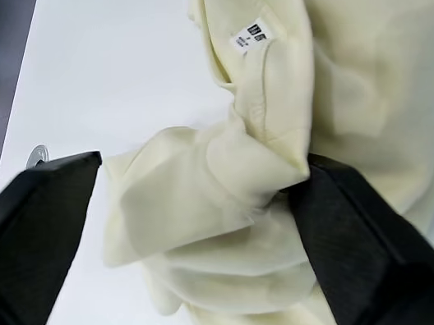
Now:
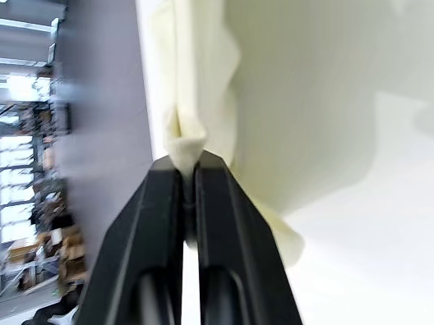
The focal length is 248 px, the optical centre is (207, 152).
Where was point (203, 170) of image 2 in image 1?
on the gripper
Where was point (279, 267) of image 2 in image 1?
on the gripper
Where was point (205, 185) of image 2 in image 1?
on the gripper
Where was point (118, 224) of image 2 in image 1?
on the gripper
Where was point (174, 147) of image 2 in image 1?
moved
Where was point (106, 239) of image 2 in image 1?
on the gripper
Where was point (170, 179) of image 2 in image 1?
on the gripper
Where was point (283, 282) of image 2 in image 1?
on the gripper
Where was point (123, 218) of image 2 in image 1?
on the gripper
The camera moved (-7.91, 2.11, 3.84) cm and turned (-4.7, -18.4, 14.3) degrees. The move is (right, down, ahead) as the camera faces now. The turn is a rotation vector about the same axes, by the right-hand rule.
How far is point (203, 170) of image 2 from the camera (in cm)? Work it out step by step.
In image 1: it moves with the camera, so can't triangulate
Estimated depth ~ 7.3 cm
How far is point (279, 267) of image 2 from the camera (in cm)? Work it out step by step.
In image 1: it moves with the camera, so can't triangulate
Estimated depth ~ 5.5 cm
